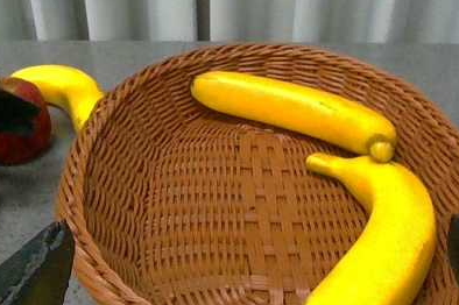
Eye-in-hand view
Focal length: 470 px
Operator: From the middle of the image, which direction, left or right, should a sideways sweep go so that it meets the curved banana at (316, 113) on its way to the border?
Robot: right
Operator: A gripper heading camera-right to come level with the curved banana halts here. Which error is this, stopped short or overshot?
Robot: stopped short
